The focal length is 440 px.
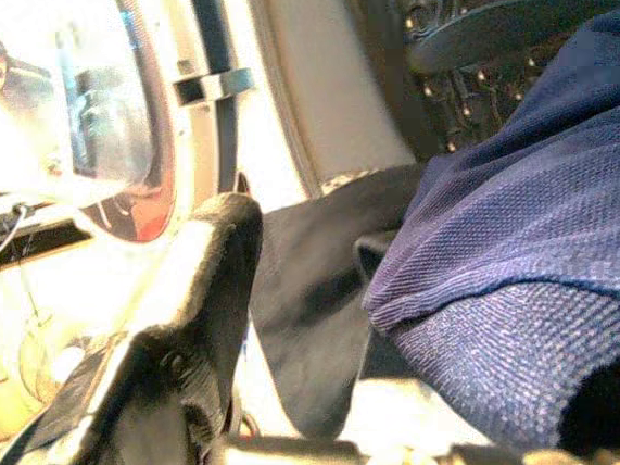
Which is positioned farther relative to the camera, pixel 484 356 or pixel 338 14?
pixel 338 14

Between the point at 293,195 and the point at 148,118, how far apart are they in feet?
0.385

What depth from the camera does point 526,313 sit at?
0.208 ft

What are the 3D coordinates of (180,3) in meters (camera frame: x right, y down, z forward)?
(-0.079, -0.140, 0.266)

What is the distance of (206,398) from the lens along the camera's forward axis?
6.7 centimetres

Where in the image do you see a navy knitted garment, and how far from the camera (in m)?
(533, 234), 0.072 m

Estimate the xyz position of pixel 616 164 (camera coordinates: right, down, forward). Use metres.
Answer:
(0.054, -0.012, 0.077)

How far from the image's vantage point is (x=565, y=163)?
0.082 meters

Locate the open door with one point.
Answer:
(131, 102)

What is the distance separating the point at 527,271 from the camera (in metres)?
0.064

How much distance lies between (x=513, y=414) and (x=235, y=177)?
271mm

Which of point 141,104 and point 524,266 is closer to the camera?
point 524,266

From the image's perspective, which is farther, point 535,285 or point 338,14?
point 338,14

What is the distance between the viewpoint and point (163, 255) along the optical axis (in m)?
0.068

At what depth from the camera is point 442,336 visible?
79 millimetres

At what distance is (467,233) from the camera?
3.41 inches

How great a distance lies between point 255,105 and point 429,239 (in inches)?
8.85

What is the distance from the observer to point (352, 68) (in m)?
0.331
